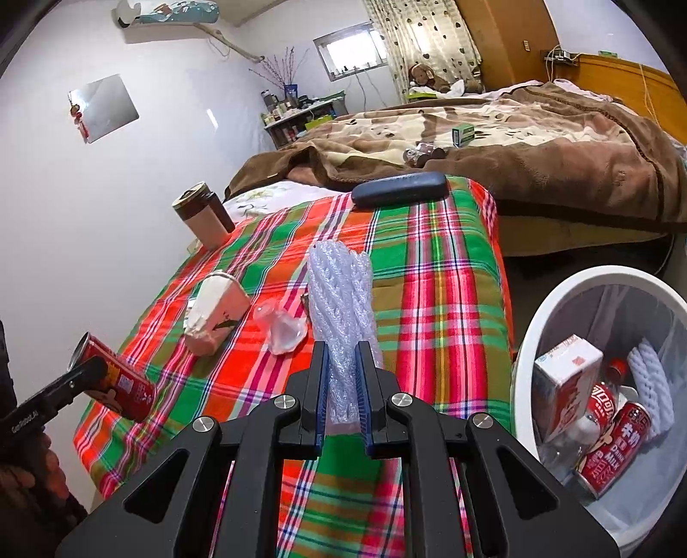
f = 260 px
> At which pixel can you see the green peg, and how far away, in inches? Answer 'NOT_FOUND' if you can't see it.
NOT_FOUND
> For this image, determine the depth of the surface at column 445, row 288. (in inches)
8.6 inches
